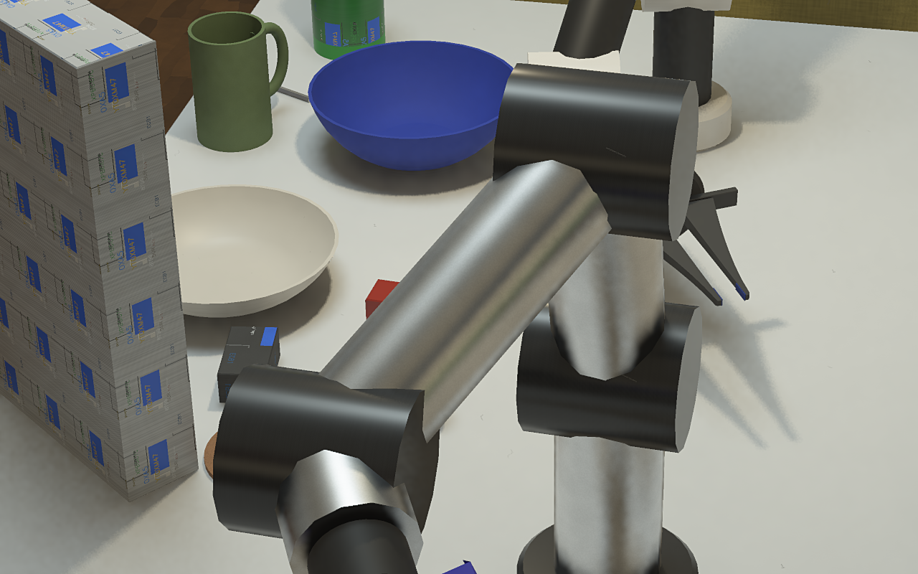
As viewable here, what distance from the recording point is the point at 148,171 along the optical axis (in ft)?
4.796

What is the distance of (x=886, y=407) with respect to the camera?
1.646 meters

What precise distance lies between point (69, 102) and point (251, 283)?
404 millimetres

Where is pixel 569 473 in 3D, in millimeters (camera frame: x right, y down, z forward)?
(67, 112, 1382)

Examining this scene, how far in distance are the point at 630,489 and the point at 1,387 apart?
53.1 centimetres

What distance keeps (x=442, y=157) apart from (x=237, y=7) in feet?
7.063

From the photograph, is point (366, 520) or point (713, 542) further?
point (713, 542)

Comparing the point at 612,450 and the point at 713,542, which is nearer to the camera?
the point at 612,450

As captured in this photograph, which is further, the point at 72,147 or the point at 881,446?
the point at 881,446

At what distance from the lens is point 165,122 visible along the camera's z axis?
3641 mm

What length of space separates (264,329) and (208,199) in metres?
0.193

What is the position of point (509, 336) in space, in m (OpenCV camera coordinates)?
(0.026, 0.025, 1.195)

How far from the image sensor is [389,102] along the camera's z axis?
2.026 meters

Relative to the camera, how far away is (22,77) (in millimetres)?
1457

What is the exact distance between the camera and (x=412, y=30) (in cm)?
218.3

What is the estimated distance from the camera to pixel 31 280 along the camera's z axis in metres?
1.562

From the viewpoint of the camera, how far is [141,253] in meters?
1.486
